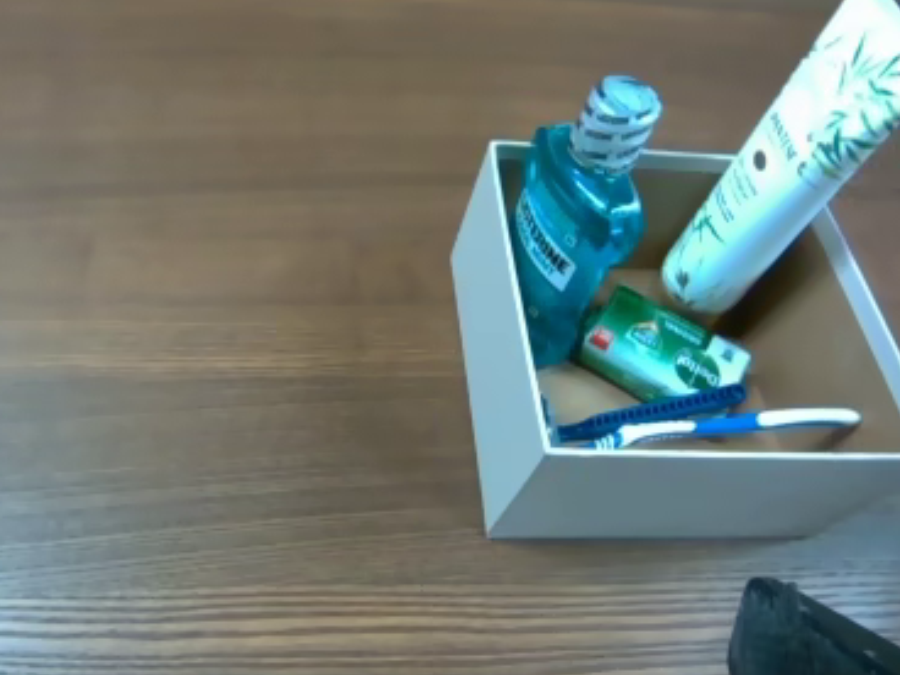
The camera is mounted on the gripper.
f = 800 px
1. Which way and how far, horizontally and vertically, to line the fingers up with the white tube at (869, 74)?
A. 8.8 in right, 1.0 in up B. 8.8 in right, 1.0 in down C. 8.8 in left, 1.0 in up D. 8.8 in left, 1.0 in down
A.
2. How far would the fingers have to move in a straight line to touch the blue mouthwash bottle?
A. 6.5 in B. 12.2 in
B.
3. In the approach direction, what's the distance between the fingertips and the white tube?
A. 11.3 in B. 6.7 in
A.
